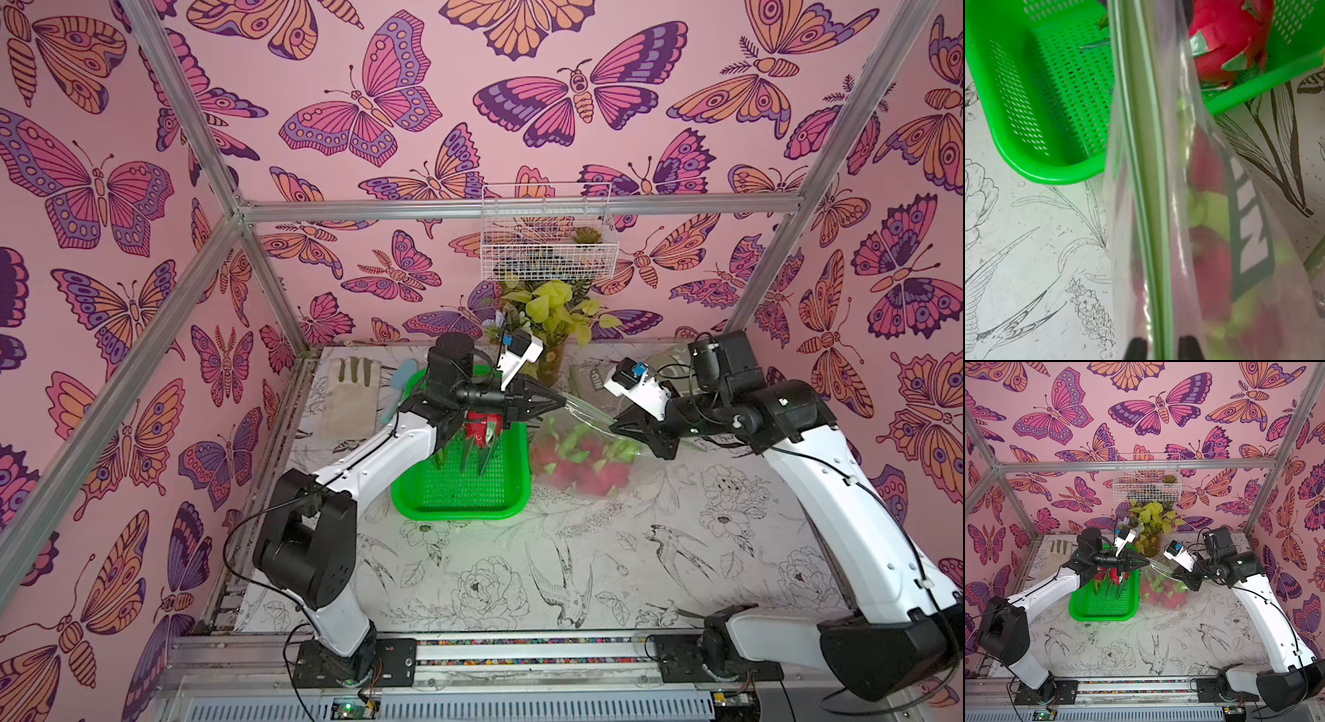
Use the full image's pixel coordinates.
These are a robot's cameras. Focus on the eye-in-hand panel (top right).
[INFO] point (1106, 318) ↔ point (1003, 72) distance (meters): 0.26
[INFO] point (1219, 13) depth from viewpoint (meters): 0.35
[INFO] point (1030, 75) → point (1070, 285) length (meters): 0.23
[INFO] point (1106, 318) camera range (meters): 0.38
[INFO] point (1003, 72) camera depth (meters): 0.39
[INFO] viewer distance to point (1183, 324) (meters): 0.10
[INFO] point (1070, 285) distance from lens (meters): 0.39
